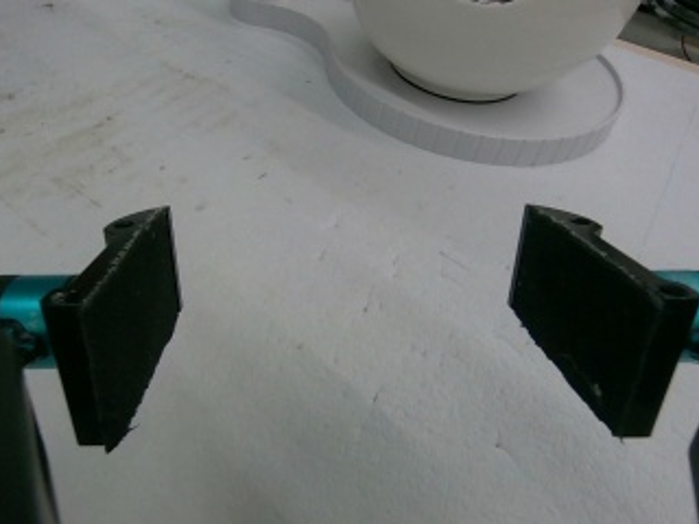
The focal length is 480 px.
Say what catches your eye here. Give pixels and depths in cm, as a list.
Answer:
- bowl (490,42): 20.3 cm

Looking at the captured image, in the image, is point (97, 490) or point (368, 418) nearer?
point (97, 490)

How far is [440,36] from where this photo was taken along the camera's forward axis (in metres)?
0.21

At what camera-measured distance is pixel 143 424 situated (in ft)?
0.43

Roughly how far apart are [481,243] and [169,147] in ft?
0.47

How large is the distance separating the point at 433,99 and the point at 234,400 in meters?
0.18

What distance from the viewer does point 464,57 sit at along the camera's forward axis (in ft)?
0.70

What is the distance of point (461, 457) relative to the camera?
5.44 inches

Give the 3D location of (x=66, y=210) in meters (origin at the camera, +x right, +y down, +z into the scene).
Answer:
(-0.112, -0.020, 0.179)

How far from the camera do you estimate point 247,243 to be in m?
0.18

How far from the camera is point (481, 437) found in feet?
0.47

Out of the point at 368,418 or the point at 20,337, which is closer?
the point at 20,337

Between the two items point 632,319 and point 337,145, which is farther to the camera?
point 337,145

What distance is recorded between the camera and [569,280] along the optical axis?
0.10 meters

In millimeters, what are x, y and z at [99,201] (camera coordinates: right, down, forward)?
(-102, -24, 184)

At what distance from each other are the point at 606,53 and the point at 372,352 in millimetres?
304

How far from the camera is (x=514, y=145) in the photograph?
0.23 meters

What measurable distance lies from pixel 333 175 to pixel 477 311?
8.7 centimetres
